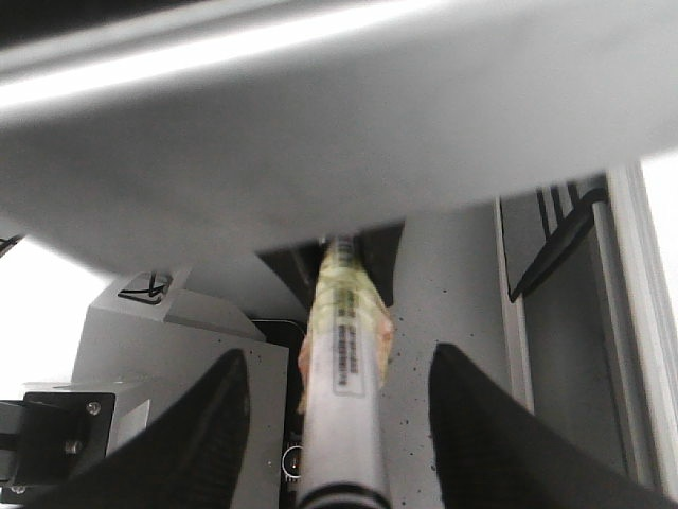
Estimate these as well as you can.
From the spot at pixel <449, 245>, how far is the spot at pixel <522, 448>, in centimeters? Roughly 120 cm in a straight line.
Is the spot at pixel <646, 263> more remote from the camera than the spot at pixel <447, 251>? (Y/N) N
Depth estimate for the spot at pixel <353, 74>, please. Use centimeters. 3 cm, roughly.
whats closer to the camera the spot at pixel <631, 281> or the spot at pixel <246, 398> The spot at pixel <246, 398> is in front.
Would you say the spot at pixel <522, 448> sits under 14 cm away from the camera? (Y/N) Y
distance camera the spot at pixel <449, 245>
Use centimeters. It's 126 cm away.
